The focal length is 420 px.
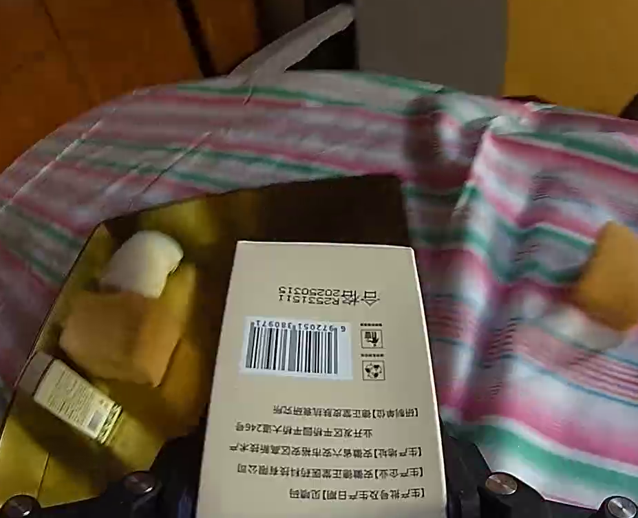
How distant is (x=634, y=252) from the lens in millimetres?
230

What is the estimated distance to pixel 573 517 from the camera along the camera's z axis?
6.2 centimetres

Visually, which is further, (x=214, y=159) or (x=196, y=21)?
(x=196, y=21)

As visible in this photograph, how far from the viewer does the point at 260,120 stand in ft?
1.72

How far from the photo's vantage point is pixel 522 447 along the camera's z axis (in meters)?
0.20

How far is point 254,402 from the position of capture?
0.08m

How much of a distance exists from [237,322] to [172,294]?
0.27m

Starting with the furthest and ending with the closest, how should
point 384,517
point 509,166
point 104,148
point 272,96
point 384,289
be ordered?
point 104,148 → point 272,96 → point 509,166 → point 384,289 → point 384,517

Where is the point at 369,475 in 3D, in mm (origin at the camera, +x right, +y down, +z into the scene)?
(10, 41, 72)

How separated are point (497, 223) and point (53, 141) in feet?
2.70

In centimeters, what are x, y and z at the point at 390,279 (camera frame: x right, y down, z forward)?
(1.8, 0.5, 10.7)

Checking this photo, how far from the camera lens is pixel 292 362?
8.9 cm

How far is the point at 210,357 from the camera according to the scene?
296mm

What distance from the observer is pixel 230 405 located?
8.2 cm

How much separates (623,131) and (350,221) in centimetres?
34.8

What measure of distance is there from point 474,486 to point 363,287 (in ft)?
0.18

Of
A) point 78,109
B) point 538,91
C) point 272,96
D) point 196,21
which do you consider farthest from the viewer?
point 196,21

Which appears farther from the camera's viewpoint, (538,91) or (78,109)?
(78,109)

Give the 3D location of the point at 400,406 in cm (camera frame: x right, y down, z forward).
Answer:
(1.7, 3.0, 8.3)

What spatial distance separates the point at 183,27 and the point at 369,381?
1285mm

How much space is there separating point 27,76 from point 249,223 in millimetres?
815

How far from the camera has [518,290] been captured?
27.4 cm

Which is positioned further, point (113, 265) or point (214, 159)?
point (214, 159)
